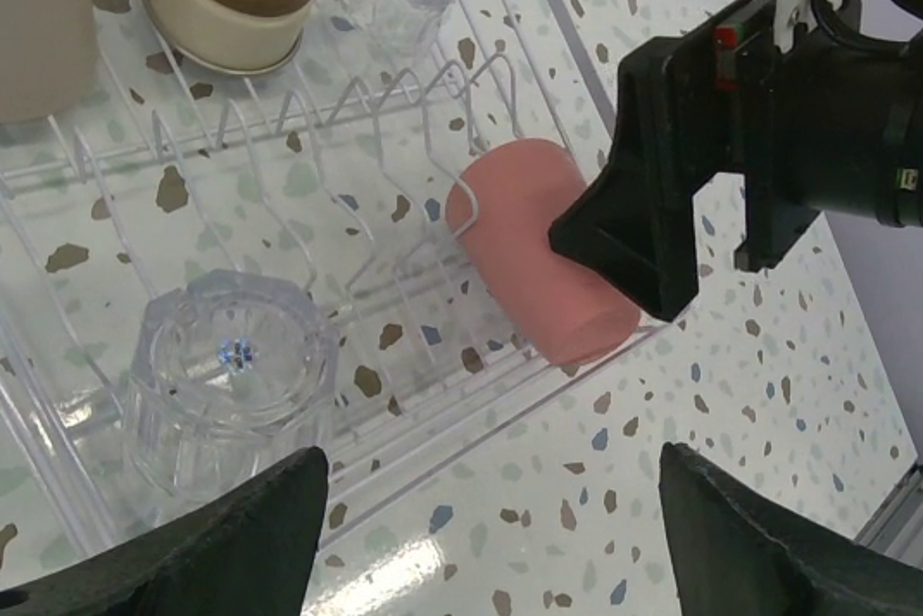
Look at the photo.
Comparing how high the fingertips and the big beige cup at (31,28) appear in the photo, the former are lower.
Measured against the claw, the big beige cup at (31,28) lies left.
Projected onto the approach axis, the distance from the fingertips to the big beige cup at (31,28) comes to 6.7 inches.
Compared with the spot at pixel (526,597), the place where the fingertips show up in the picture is higher.
